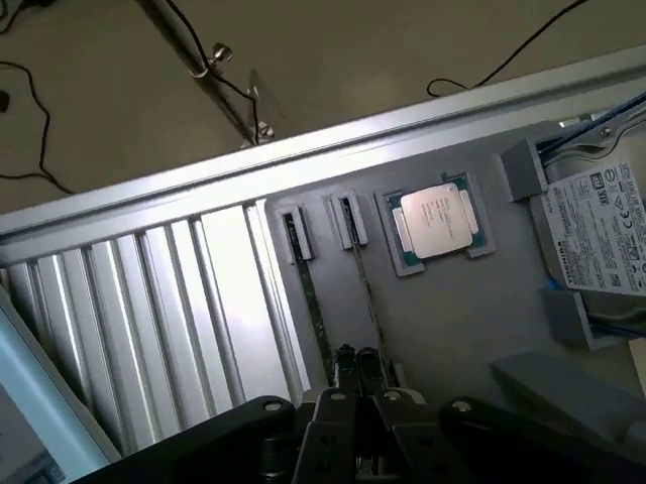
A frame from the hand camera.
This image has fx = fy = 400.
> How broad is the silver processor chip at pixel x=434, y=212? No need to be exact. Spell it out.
four centimetres
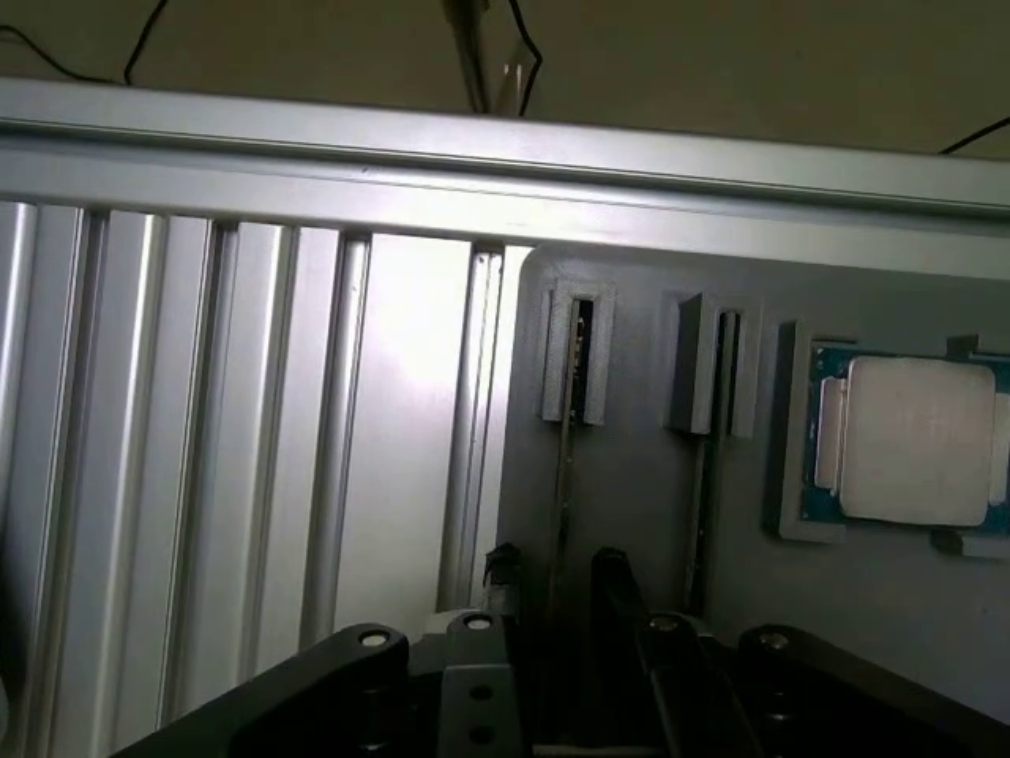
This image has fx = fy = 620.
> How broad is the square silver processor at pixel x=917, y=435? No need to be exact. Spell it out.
four centimetres
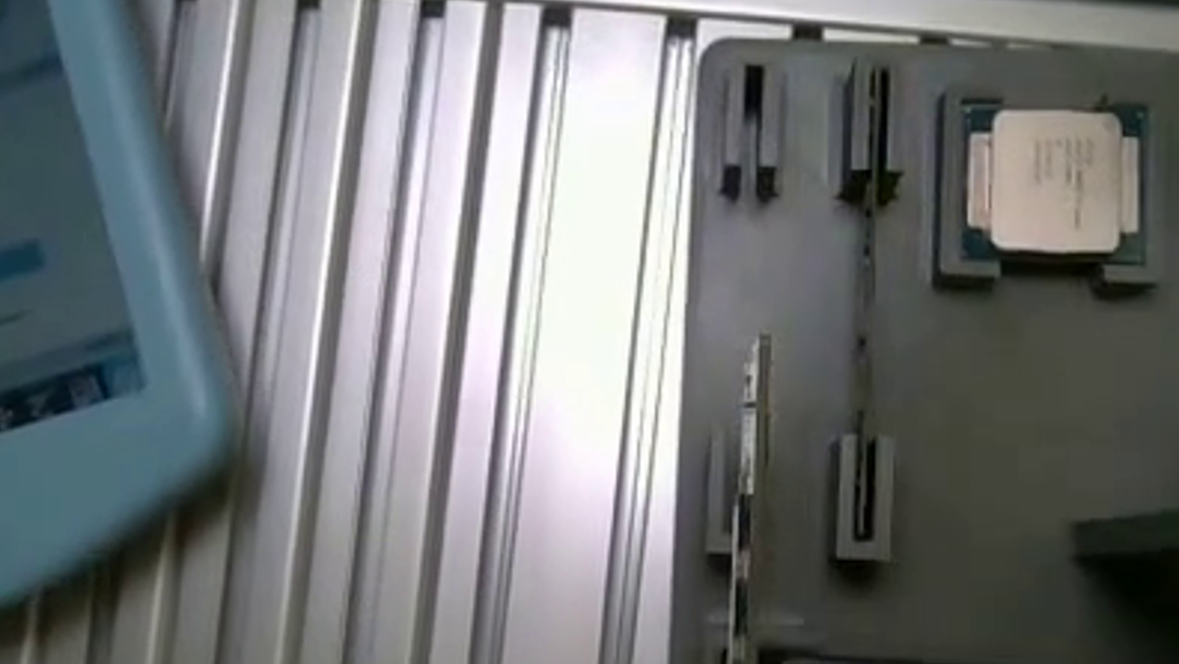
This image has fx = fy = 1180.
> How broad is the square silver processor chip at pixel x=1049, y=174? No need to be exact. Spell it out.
five centimetres
